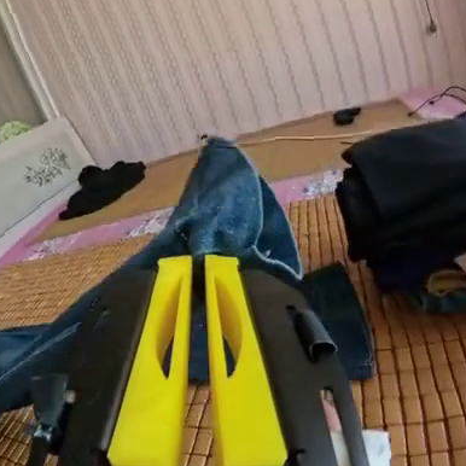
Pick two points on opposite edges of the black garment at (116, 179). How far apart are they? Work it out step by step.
Real span ~ 43.0 cm
Endpoints: (72, 194), (145, 170)
Apparent span = sqrt((145 - 72)**2 + (194 - 170)**2) = 77 px
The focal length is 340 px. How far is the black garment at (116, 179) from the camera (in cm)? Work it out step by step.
Depth = focal length * real span / apparent span = 340 * 43.0 / 77 = 189.9 cm
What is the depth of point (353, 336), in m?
0.45
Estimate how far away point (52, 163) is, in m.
1.90
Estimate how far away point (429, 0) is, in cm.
118.9
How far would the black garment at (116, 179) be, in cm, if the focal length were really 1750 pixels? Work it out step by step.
Depth = focal length * real span / apparent span = 1750 * 43.0 / 77 = 977.3 cm
